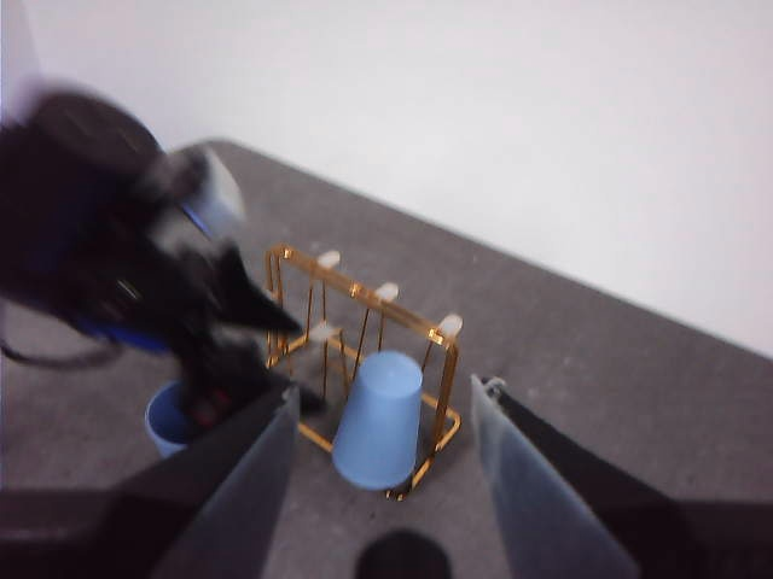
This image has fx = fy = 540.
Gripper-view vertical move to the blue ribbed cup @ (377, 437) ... down
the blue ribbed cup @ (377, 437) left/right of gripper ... left
